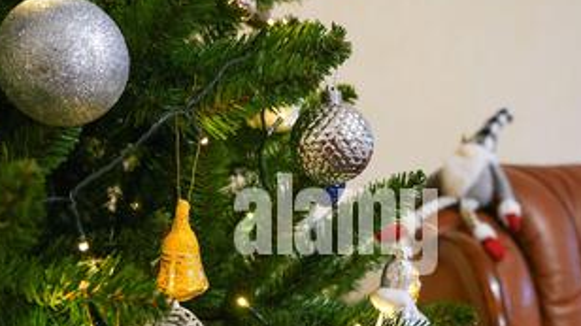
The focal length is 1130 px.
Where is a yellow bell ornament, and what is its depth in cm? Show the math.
Location: (182, 260)
Edges: (180, 200), (183, 300)
Size in pixels = √((183 - 180)² + (300 - 200)²) = 100 px
Physical size ≈ 6.4 cm
Depth = focal length · physical size / size in pixels = 1130 · 6.4 / 100 = 72.3 cm
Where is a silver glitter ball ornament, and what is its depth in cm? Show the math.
Location: (61, 59)
Edges: (8, 14), (114, 104)
Size in pixels = √((114 - 8)² + (104 - 14)²) = 139 px
Physical size ≈ 8.2 cm
Depth = focal length · physical size / size in pixels = 1130 · 8.2 / 139 = 66.7 cm
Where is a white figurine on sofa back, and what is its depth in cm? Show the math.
Location: (480, 185)
Edges: (485, 123), (493, 259)
Size in pixels = √((493 - 485)² + (259 - 123)²) = 136 px
Physical size ≈ 20.1 cm
Depth = focal length · physical size / size in pixels = 1130 · 20.1 / 136 = 167.0 cm
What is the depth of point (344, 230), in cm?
87.4
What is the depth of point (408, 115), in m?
1.95
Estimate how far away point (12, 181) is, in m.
0.52
